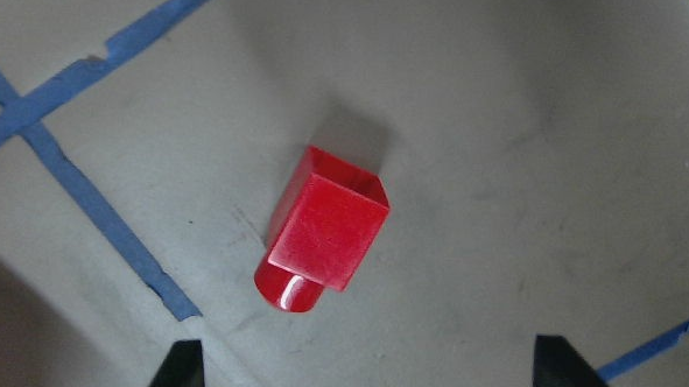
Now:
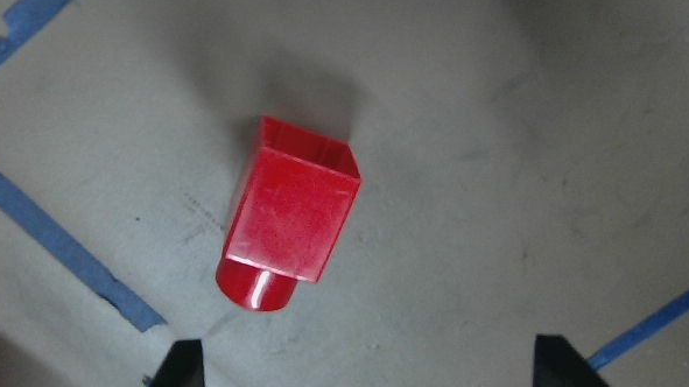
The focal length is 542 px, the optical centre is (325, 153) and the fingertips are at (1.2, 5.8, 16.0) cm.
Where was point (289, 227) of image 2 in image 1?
[325, 242]
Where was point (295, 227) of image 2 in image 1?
[330, 243]
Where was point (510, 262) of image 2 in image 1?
[507, 292]
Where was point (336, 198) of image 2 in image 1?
[367, 221]
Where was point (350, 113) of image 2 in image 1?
[382, 150]
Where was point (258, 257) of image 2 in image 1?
[295, 264]
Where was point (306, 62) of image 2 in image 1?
[350, 104]
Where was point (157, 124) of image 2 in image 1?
[219, 143]
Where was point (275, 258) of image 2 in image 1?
[310, 267]
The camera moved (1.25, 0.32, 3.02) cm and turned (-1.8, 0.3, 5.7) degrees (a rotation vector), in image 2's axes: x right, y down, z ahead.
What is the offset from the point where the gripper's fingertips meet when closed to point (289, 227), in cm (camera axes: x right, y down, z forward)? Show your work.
Match in image 1: (325, 242)
Lens distortion: small
Corrected for the turn = (325, 242) rotated by (1.8, -0.3, -5.7) degrees = (330, 224)
Parallax in x = 330 - 289 = 41 px
Pixels from centre = 330 - 325 = 5 px
Depth = (focal length * move right - pixels from centre * move ahead) / parallax = (542 * 1.25 - 5 * 3.02) / 41 = (677.5 - 15.1) / 41 = 662.4 / 41 = 16.2 cm
Right of the camera = (x - centre x) * depth / focal length = (289 - 325) * 16.2 / 542 = -1.1 cm
Down from the camera = (y - centre y) * depth / focal length = (227 - 153) * 16.2 / 542 = 2.2 cm
From the fingertips = (right, down, depth) - fingertips = (-1.1, 2.2, 16.2) - (1.2, 5.8, 16.0) = (-2.3, -3.6, 0.2) cm
Is that point where the fingertips would close? no
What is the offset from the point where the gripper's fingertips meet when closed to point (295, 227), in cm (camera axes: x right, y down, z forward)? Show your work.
Match in image 1: (330, 243)
Lens distortion: small
Corrected for the turn = (330, 243) rotated by (1.8, -0.3, -5.7) degrees = (335, 225)
Parallax in x = 335 - 295 = 40 px
Pixels from centre = 335 - 325 = 10 px
Depth = (focal length * move right - pixels from centre * move ahead) / parallax = (542 * 1.25 - 10 * 3.02) / 40 = (677.5 - 30.2) / 40 = 647.3 / 40 = 16.2 cm
Right of the camera = (x - centre x) * depth / focal length = (295 - 325) * 16.2 / 542 = -0.9 cm
Down from the camera = (y - centre y) * depth / focal length = (227 - 153) * 16.2 / 542 = 2.2 cm
From the fingertips = (right, down, depth) - fingertips = (-0.9, 2.2, 16.2) - (1.2, 5.8, 16.0) = (-2.1, -3.6, 0.2) cm
Is that point where the fingertips would close? no
